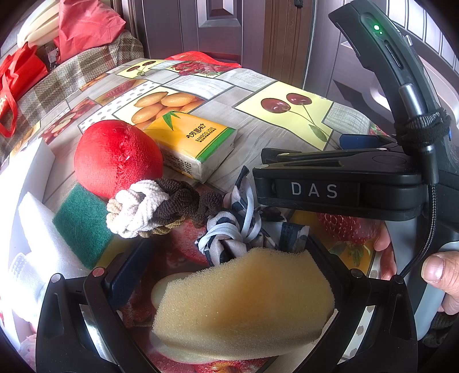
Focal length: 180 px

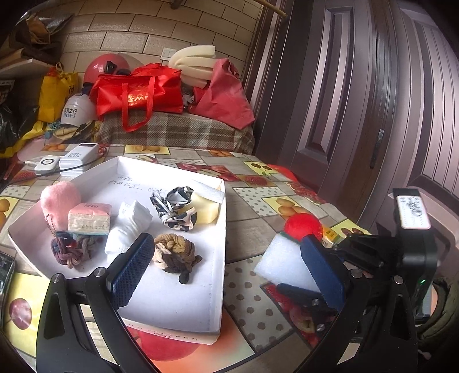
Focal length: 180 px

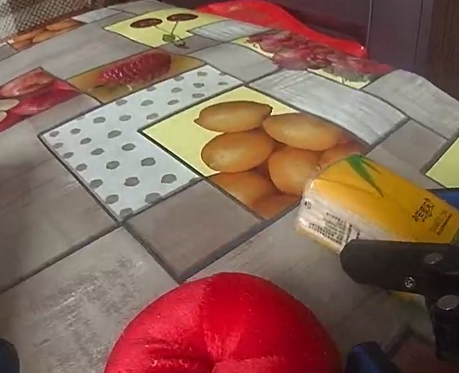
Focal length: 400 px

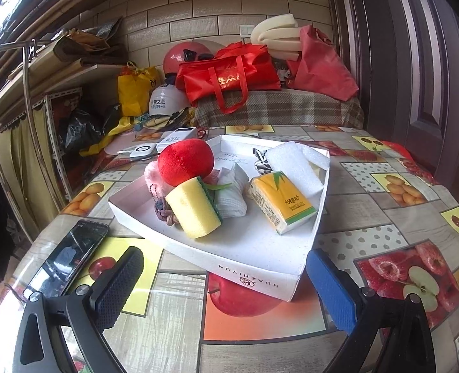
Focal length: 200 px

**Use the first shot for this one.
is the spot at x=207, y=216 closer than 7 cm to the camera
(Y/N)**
N

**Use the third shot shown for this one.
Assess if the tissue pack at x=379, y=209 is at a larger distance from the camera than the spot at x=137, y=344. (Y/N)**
Y

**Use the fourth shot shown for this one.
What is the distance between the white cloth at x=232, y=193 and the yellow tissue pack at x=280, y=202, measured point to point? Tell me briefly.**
Somewhere around 6.1 cm.

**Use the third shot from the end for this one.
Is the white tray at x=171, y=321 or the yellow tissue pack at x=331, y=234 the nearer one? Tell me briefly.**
It's the white tray.

